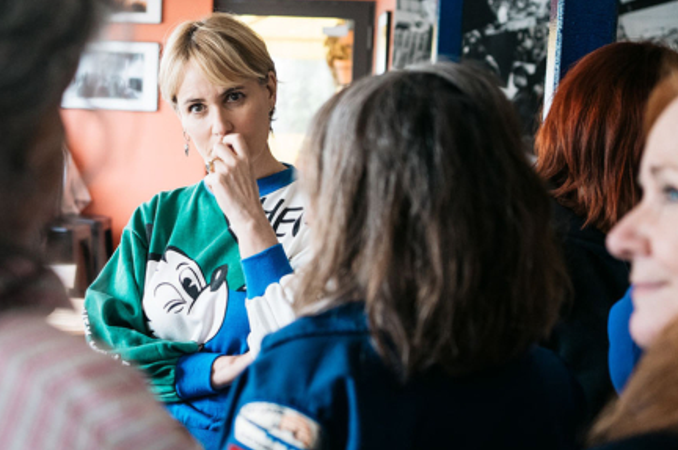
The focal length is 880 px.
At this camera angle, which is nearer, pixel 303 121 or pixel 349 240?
pixel 349 240

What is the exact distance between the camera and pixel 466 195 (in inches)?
37.7

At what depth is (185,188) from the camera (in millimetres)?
1773

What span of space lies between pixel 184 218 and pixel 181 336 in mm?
224

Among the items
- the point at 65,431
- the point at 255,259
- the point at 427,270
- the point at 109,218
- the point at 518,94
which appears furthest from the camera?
the point at 109,218

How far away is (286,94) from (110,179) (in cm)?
157

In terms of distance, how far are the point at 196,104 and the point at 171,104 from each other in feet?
0.35

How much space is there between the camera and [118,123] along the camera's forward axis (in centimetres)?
673

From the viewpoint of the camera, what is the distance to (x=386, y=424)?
0.91 metres

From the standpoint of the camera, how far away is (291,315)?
4.37ft

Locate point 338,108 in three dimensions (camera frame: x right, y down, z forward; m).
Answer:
(0.00, -0.13, 1.01)

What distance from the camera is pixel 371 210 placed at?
956 millimetres

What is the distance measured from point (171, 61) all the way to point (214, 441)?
0.77 meters

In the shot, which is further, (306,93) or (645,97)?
(306,93)

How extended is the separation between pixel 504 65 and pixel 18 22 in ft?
17.3

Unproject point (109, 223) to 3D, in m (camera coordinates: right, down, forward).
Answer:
(-1.81, -0.01, 6.79)

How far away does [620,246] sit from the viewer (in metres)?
0.85

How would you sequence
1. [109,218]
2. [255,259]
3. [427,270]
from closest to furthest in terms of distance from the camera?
[427,270] → [255,259] → [109,218]

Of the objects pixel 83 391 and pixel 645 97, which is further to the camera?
pixel 645 97

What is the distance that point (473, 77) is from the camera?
3.30ft

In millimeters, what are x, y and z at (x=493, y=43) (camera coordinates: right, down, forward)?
(954, -1139, 5593)

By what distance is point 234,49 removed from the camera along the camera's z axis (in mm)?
1745

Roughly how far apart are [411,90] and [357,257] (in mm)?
194
